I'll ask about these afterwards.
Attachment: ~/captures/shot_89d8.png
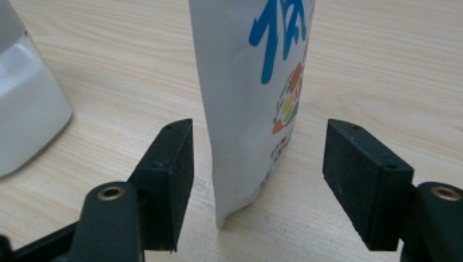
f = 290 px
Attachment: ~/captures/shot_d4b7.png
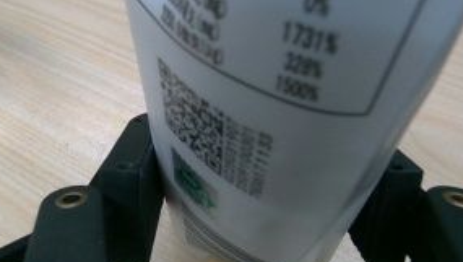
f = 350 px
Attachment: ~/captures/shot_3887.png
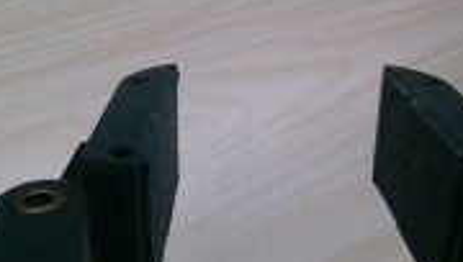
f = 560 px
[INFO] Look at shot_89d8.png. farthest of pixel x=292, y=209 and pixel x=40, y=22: Pixel x=40, y=22
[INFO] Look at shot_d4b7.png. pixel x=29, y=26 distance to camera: 199 mm
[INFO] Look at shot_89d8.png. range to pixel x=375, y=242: 75 mm
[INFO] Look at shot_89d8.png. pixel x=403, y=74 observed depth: 240 mm
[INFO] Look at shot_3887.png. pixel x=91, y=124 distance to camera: 220 mm
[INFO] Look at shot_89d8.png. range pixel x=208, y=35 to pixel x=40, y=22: 303 mm
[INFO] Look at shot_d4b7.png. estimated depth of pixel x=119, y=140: 82 mm
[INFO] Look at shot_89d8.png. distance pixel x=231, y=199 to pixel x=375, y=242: 71 mm
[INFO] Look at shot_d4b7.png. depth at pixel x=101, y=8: 215 mm
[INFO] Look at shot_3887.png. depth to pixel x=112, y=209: 81 mm
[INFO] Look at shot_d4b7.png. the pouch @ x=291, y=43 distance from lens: 41 mm
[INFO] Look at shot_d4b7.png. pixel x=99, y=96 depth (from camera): 170 mm
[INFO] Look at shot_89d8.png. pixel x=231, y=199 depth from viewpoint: 136 mm
